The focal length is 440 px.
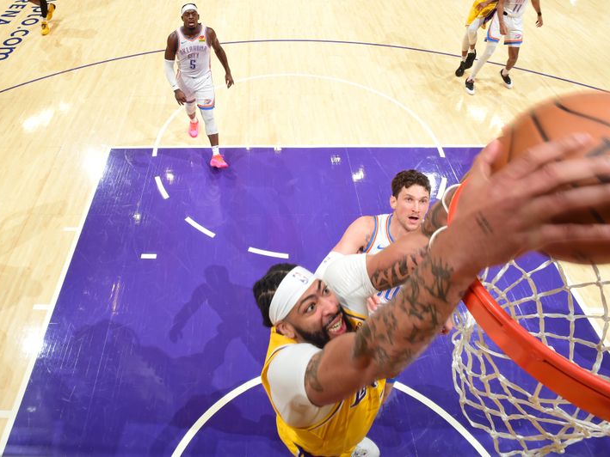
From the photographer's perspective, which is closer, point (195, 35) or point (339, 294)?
point (339, 294)

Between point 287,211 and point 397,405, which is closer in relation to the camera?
point 397,405

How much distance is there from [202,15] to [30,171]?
5387 millimetres

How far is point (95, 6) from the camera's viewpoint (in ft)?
31.5

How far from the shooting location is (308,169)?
224 inches

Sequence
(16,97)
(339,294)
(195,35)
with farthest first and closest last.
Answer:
(16,97), (195,35), (339,294)

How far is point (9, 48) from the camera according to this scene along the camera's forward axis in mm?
8029

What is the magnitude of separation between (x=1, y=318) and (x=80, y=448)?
1619 millimetres

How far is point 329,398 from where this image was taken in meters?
1.41

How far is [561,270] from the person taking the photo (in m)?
1.92

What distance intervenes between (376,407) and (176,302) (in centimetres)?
242

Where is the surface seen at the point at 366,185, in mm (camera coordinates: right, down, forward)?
(763, -544, 5497)

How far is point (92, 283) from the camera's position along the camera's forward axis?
436 centimetres

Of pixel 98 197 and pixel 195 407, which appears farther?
pixel 98 197

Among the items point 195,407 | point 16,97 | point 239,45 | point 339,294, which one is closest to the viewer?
point 339,294

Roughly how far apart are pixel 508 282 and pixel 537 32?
7.33 m

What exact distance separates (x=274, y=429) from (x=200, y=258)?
1.93 meters

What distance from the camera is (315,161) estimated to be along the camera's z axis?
5.82 metres

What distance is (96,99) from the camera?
6800 millimetres

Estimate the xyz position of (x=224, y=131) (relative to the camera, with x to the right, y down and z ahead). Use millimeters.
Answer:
(-1167, -1394, 6274)

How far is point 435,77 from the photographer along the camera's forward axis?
24.9 feet

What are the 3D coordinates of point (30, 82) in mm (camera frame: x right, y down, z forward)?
(-4536, -2424, 7116)

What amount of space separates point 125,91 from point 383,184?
449 cm
